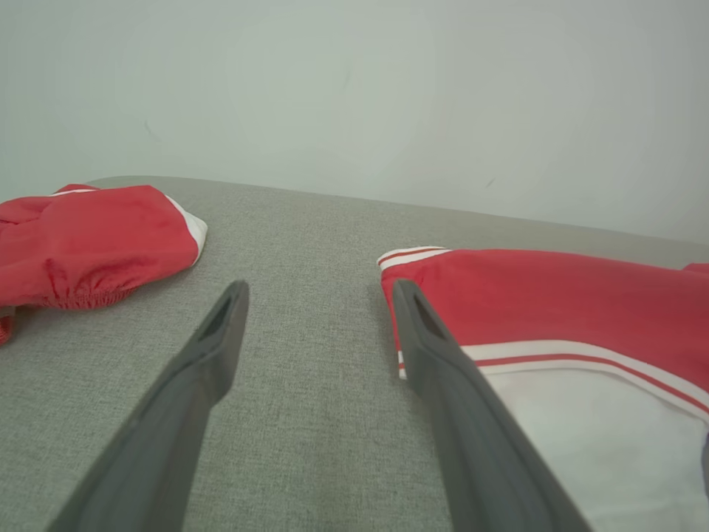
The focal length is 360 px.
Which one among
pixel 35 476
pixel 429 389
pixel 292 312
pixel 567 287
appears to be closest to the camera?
pixel 429 389

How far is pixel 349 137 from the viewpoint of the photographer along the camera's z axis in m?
0.60

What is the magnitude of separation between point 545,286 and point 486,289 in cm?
3.2

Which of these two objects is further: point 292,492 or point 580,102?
point 580,102

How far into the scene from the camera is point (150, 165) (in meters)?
0.60

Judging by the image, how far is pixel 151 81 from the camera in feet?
1.78

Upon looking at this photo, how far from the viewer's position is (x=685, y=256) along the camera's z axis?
1.429ft

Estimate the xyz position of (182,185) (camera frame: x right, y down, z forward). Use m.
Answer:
(-0.220, -0.104, 0.440)

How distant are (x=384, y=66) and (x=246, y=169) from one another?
27.7cm

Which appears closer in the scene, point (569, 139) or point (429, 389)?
point (429, 389)

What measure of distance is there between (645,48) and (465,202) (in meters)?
0.33

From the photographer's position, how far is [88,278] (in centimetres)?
20.2

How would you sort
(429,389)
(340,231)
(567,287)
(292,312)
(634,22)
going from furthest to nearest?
(634,22)
(340,231)
(292,312)
(567,287)
(429,389)

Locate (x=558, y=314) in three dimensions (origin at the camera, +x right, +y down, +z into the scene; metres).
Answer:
(0.116, 0.028, 0.212)

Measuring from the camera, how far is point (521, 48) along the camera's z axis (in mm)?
550

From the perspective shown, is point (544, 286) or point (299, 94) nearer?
point (544, 286)

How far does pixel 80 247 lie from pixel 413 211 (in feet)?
1.15

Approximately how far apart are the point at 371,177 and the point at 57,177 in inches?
22.91

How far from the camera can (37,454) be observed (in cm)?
14.9

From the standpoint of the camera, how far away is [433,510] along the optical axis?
0.544 ft

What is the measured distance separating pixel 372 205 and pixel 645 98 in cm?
48.7

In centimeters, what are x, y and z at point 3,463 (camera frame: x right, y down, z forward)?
(-16.9, 9.5, 14.2)

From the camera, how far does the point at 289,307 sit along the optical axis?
255 millimetres
